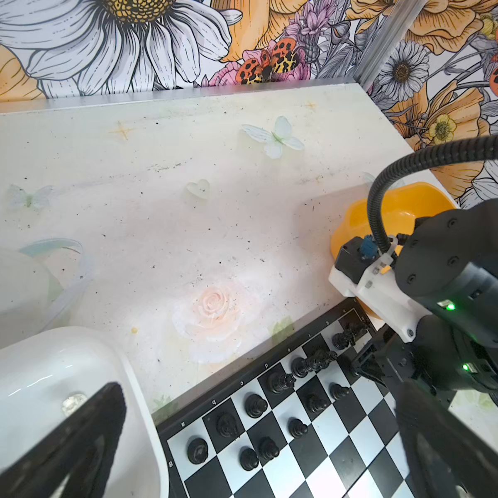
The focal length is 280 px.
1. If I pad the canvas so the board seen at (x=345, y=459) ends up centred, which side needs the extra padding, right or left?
right
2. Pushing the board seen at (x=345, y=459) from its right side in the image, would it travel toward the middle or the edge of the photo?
the middle
